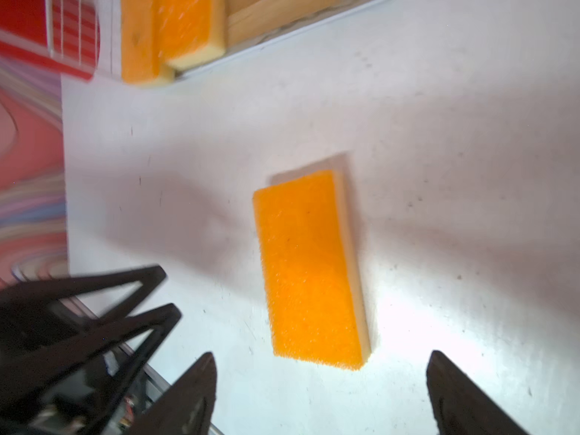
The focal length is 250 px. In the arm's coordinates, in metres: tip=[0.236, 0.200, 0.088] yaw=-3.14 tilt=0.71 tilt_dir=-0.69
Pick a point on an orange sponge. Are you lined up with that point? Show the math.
Orange sponge: at (315, 306)
Spot straight below the gripper: (383, 301)
Gap right in the image ≈ -0.039 m
Gap up in the image ≈ -0.004 m
Image right, in the arm's axes = (cos(yaw), sin(yaw)) = (cos(-3.14), sin(-3.14)) = (-1.000, -0.002)
Image up, in the arm's axes = (-sin(yaw), cos(yaw)) = (0.002, -1.000)
Move = gap right × image right + gap up × image up = -0.039 × (-1.000, -0.002) + (-0.004) × (0.002, -1.000) = (0.039, 0.004) m
Goal = tip + move = (0.236, 0.200) + (0.039, 0.004) = (0.275, 0.204) m
Length of the move = √(0.039² + 0.004²) = 0.039 m
Lined up (within 0.02 m)? 0.039 ≥ 0.02, so no
